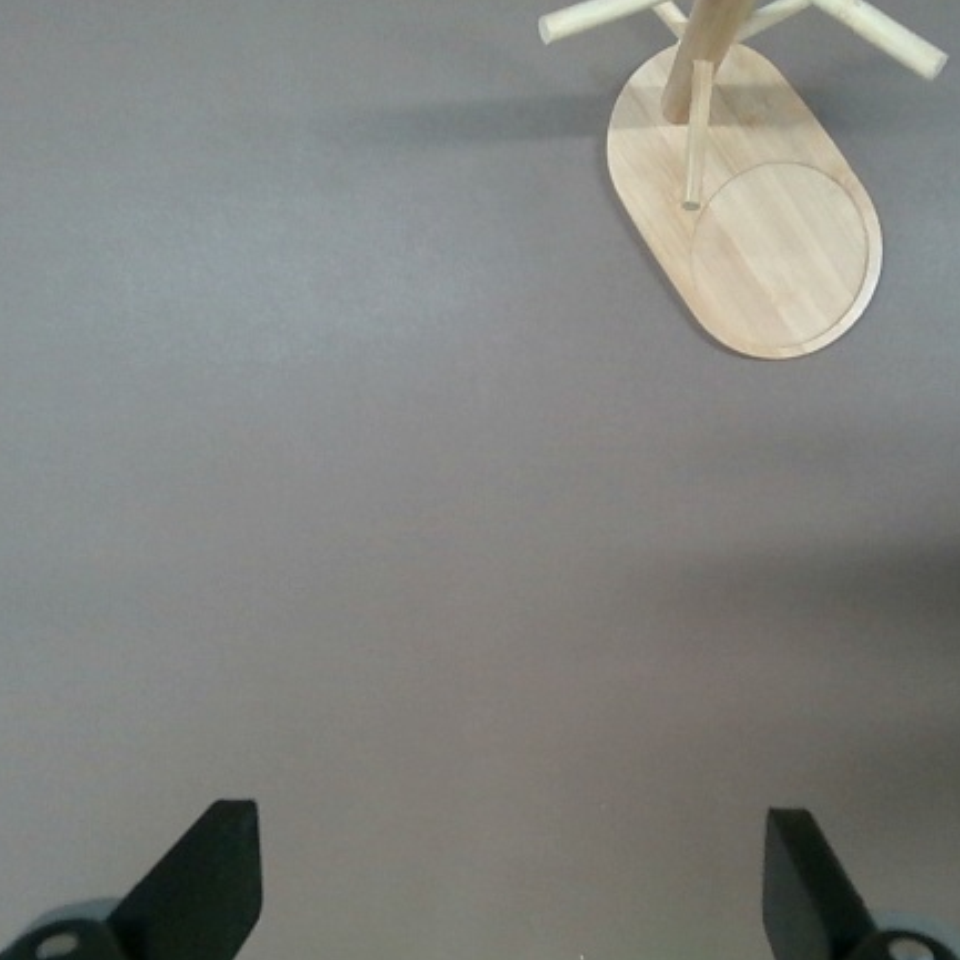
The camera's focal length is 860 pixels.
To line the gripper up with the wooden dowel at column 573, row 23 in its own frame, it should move 1.2 cm right and 24.0 cm up.
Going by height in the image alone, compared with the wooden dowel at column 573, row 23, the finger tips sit lower.
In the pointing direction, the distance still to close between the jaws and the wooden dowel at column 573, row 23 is 18.2 cm.
